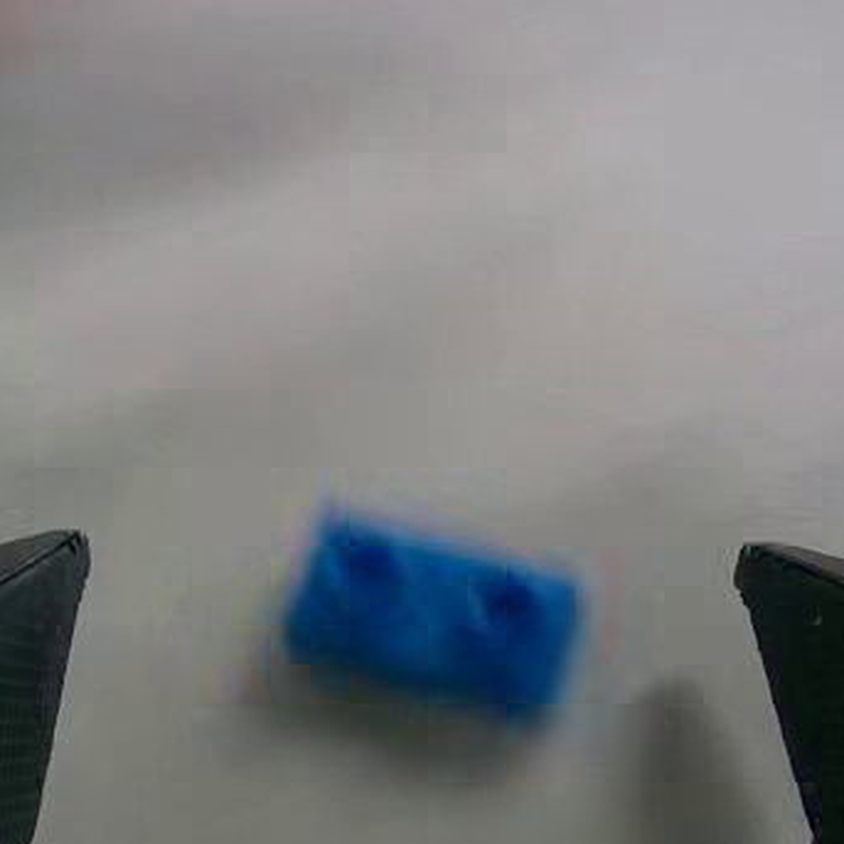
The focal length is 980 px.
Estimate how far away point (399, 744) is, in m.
0.114
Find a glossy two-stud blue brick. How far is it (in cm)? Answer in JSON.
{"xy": [451, 618], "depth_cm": 11.2}
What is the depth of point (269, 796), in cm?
11.1
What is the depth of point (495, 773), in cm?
11.2
